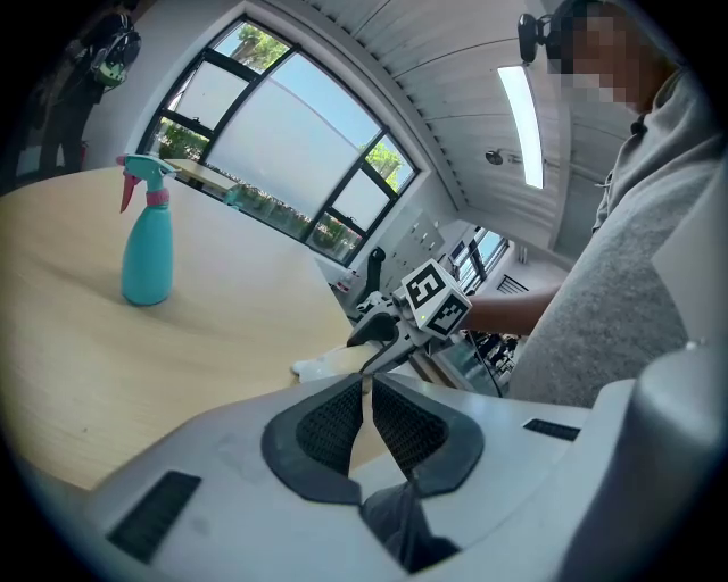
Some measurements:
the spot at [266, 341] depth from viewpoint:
0.27 m.
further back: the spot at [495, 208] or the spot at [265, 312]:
The spot at [495, 208].
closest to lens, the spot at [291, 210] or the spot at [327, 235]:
The spot at [291, 210].
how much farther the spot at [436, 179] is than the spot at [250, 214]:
0.58 m.
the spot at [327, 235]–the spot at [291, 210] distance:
0.65 m.
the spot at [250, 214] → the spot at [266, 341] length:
2.44 m.
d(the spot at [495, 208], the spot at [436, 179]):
1.16 m.
